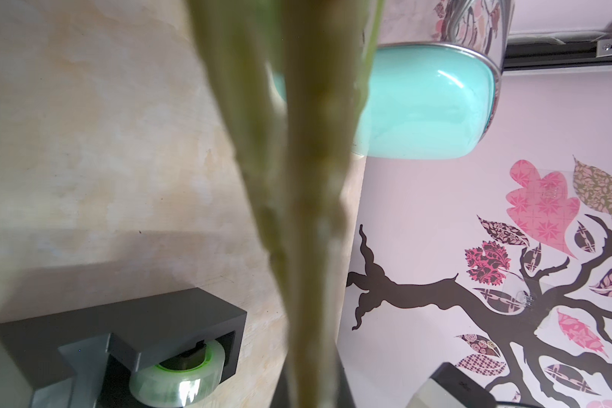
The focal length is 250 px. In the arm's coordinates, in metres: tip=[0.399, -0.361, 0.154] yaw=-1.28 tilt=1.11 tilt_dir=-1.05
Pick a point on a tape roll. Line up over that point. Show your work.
Tape roll: pixel (177, 383)
Going straight down, the gripper lands at: (110, 266)
Error right in the image ≈ -0.010 m (measured parallel to the ground, though from here the point appears right of the landing spot)
Error up in the image ≈ -0.041 m
Image right, in the arm's axes = (cos(yaw), sin(yaw)) = (cos(-1.28), sin(-1.28)) = (0.287, -0.958)
Image up, in the arm's axes = (-sin(yaw), cos(yaw)) = (0.958, 0.287)
Move = error right × image right + error up × image up = -0.010 × (0.287, -0.958) + (-0.041) × (0.958, 0.287) = (-0.042, -0.002) m
Goal = tip + move = (0.399, -0.361) + (-0.042, -0.002) = (0.357, -0.363) m
Length of the move = √((-0.042)² + (-0.002)²) = 0.042 m
Lined up to begin with (within 0.02 m)? 0.042 ≥ 0.02, so no
